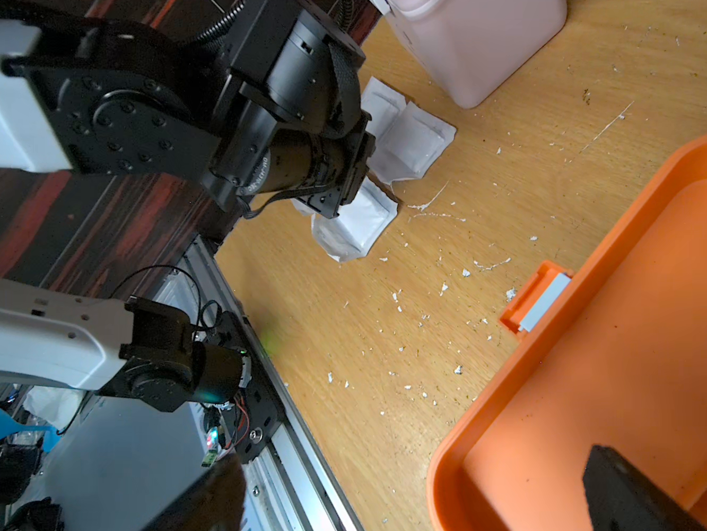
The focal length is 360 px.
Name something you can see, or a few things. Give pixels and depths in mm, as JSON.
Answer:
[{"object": "orange tray", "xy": [694, 309], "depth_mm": 139}]

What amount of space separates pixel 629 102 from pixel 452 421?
1.022 feet

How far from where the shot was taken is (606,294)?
0.163m

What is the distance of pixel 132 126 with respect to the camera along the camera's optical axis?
0.213 meters

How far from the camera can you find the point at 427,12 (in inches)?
12.20

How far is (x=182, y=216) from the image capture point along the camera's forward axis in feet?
2.241

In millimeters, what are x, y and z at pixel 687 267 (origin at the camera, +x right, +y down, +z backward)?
(158, 1, -145)

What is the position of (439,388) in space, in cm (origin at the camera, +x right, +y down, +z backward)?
(8.0, 10.4, -31.3)

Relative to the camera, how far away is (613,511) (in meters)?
0.079

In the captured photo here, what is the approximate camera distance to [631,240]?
0.157m

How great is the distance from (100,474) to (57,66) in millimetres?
620

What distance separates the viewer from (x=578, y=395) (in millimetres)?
158

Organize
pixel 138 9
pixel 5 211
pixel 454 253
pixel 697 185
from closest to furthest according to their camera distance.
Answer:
pixel 697 185 → pixel 454 253 → pixel 138 9 → pixel 5 211

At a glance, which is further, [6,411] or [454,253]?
[6,411]

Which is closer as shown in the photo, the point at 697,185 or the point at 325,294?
the point at 697,185

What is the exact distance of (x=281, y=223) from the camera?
0.561 meters

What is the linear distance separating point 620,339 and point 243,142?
0.237m

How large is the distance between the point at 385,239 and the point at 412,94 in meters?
0.201
